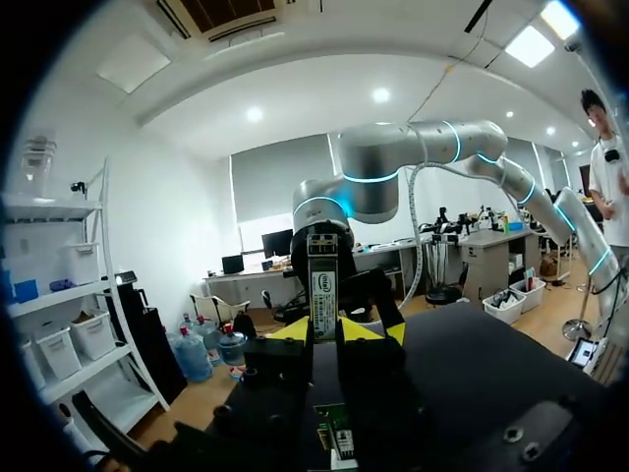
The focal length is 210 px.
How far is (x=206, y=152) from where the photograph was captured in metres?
2.600

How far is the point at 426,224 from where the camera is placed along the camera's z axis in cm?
230.3

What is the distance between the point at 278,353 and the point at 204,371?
1875mm

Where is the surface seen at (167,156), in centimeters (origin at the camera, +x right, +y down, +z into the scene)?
(-192.6, -102.9, 184.5)

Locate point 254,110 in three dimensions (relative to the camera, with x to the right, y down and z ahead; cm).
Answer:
(-80.3, -148.5, 192.9)

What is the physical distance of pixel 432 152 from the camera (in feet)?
1.033

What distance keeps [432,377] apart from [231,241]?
10.635 feet

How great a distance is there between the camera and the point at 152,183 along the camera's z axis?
63.77 inches

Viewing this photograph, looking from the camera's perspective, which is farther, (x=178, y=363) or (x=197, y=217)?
(x=197, y=217)

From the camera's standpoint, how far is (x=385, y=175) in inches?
12.17

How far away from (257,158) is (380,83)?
212.2 cm

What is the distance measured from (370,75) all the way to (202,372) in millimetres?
3165

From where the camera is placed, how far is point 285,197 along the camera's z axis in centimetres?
296.2

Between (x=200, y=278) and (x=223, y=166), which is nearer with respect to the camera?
(x=200, y=278)

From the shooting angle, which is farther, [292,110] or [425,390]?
[292,110]

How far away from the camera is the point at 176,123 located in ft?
5.218

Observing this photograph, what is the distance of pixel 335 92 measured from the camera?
73.60 inches
